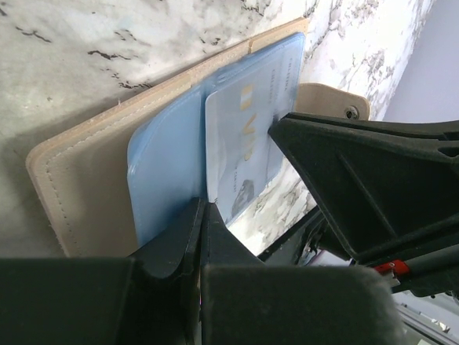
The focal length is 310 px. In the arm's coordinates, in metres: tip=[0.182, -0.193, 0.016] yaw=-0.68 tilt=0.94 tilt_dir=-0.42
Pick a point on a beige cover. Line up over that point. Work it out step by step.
Beige cover: pixel (79, 175)
Where the gripper would land: (190, 203)
Offset right in the image ≈ -0.050 m
Offset up in the image ≈ 0.054 m
Image right, in the arm's axes = (cos(yaw), sin(yaw)) = (cos(-0.68), sin(-0.68)) = (0.778, -0.629)
Image up, in the arm's axes = (-sin(yaw), cos(yaw)) = (0.629, 0.778)
Move = offset right × image right + offset up × image up = -0.050 × (0.778, -0.629) + 0.054 × (0.629, 0.778) = (-0.005, 0.073) m
Goal = tip + move = (0.182, -0.193) + (-0.005, 0.073) = (0.177, -0.120) m
Distance to move = √((-0.005)² + 0.073²) = 0.073 m
Already lined up (within 0.02 m)? 0.073 ≥ 0.02, so no
